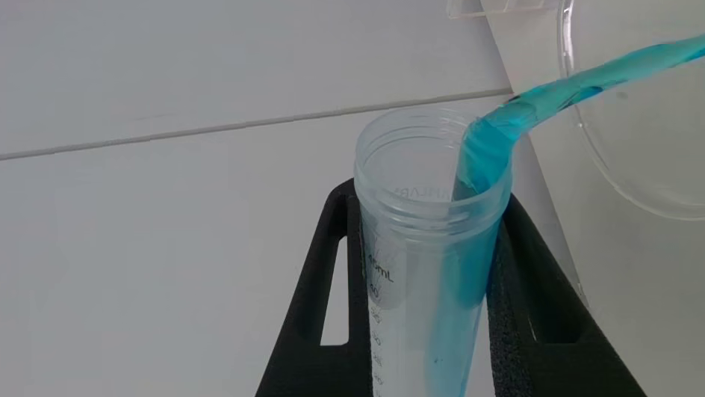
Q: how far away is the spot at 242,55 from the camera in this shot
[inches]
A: 16.9 in or so.
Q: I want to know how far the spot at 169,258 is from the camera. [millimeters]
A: Roughly 357 mm.
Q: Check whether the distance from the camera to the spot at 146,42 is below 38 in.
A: Yes.
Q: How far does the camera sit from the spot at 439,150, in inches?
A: I'd estimate 5.2 in.
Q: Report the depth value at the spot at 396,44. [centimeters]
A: Maybe 43.6 cm.
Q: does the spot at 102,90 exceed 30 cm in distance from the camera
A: Yes.
